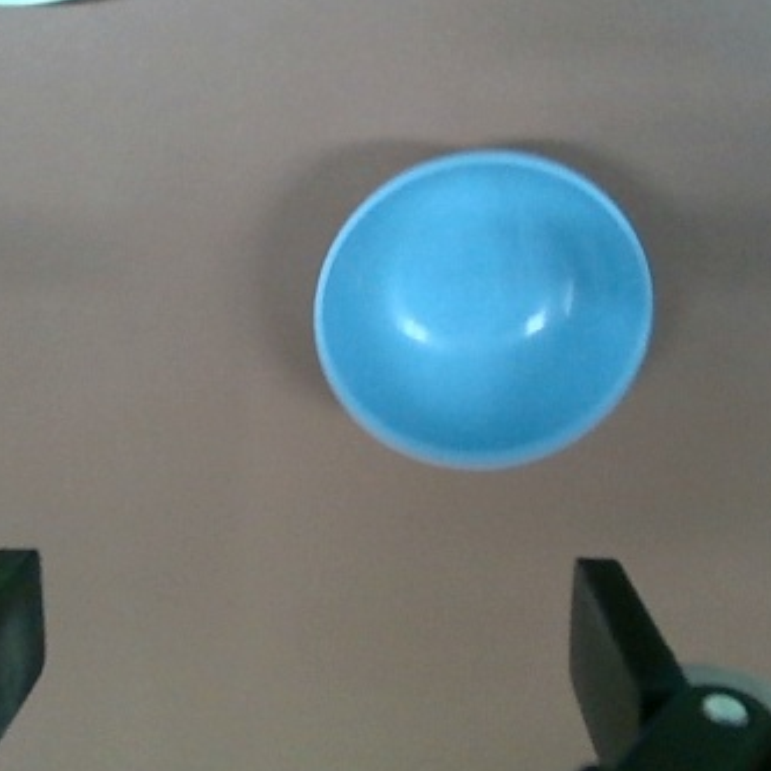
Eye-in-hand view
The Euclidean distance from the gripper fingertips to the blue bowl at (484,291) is 24.9 cm.
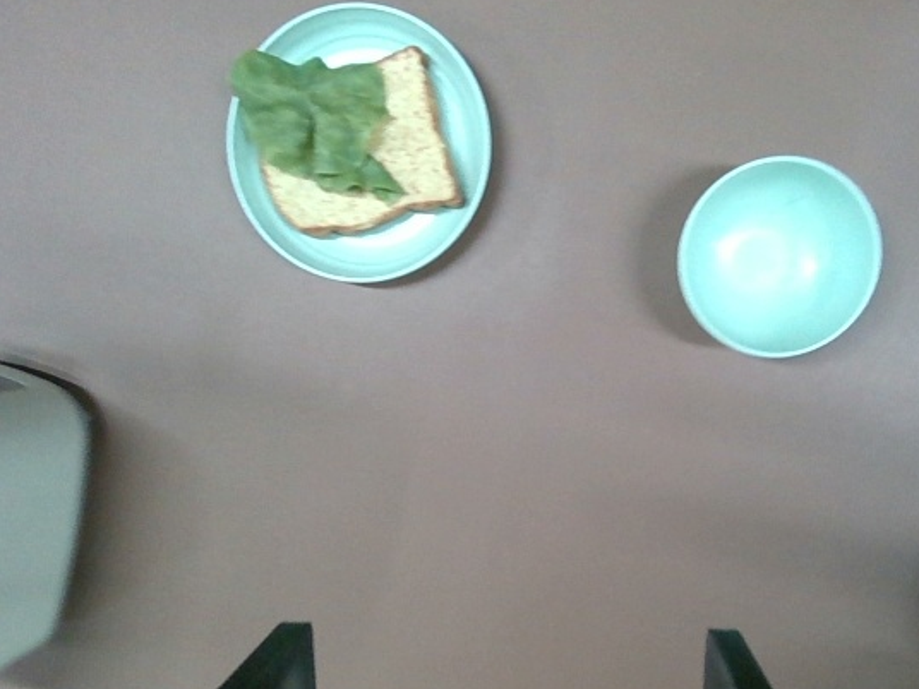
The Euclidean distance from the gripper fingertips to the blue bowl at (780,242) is 41.6 cm.
